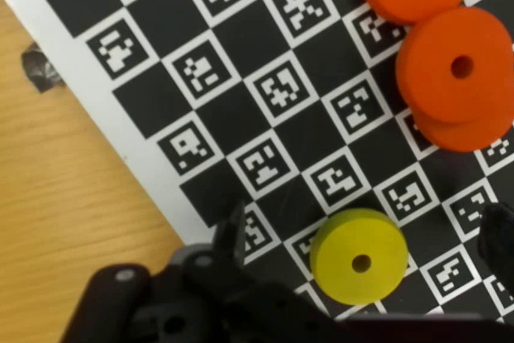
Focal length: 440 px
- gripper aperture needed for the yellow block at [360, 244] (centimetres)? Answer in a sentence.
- Width-wise, the yellow block at [360, 244] comes in at 3.6 cm.
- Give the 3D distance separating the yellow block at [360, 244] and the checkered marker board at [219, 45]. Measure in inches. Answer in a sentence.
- Measured in 3D, the distance from the yellow block at [360, 244] to the checkered marker board at [219, 45] is 3.4 in.
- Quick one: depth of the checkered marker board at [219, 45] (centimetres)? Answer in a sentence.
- The camera is separated from the checkered marker board at [219, 45] by 14.9 cm.
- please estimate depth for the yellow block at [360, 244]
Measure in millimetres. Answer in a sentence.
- Seen from the camera, the yellow block at [360, 244] lies at a depth of 160 mm.
